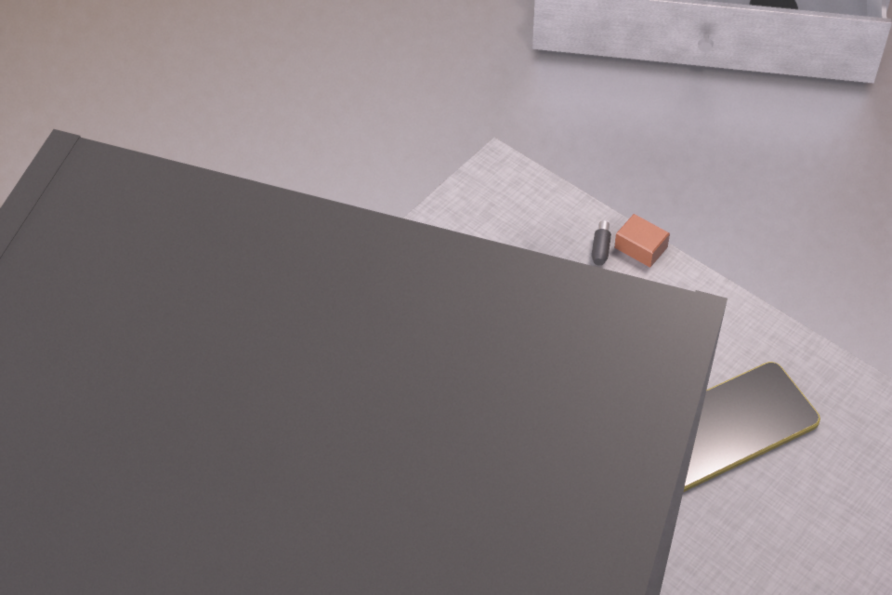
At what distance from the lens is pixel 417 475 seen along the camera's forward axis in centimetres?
58.7

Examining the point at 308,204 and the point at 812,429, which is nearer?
the point at 308,204

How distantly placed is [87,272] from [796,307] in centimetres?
191.9

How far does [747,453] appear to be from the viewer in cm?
130.3

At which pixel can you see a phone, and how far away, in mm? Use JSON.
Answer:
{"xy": [748, 421], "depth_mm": 1322}

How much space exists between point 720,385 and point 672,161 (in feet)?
4.344

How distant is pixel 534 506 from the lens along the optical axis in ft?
1.898

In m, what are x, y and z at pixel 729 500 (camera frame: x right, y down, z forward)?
(0.243, 0.174, 1.284)

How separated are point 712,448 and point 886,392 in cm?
17.6

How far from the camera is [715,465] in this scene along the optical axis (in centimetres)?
129.6

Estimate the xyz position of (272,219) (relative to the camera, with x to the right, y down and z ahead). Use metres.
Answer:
(-0.077, -0.034, 0.667)

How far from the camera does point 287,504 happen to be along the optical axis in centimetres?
58.0

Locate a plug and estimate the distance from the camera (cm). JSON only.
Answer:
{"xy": [601, 244], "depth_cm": 143.5}

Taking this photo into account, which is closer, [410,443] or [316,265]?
[410,443]

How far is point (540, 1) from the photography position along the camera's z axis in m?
2.680

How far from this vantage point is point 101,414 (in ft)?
1.989

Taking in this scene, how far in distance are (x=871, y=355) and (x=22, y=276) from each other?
192.3 centimetres

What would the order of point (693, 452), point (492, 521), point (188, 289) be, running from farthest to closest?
point (693, 452) > point (188, 289) > point (492, 521)

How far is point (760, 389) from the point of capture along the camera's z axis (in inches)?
52.85
